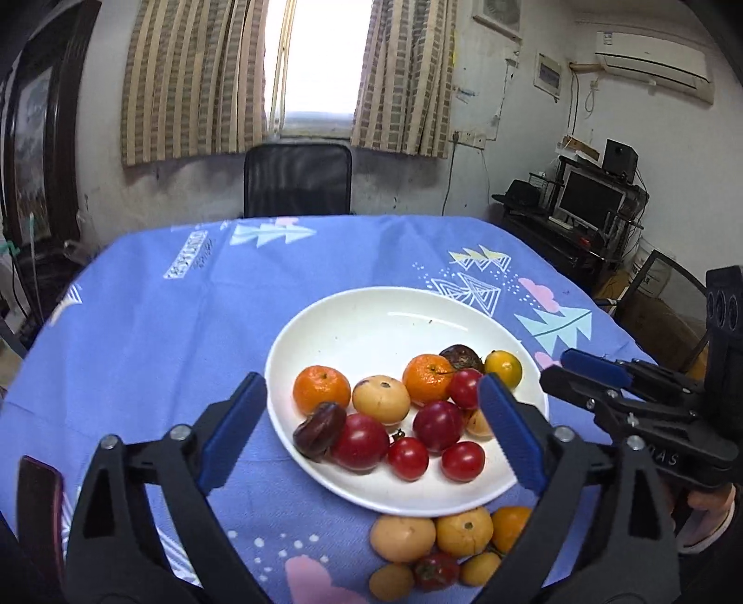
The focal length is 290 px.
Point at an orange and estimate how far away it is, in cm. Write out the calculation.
Position in the image: (318, 384)
Opposite edges: (292, 394), (349, 382)
Size in the image = sqrt((349 - 292)^2 + (394 - 382)^2) = 58 px
Actual size ≈ 4.4 cm
Depth = focal length * actual size / size in the image = 290 * 4.4 / 58 = 22.0 cm
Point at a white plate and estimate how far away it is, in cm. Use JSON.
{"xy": [367, 332], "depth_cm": 31.1}
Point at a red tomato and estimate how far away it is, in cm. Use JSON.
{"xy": [463, 462], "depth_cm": 16.7}
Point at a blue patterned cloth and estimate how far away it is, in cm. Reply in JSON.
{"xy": [153, 336], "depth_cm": 25.5}
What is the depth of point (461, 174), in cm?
141.6
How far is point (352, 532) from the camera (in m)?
0.144
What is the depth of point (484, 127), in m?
1.289
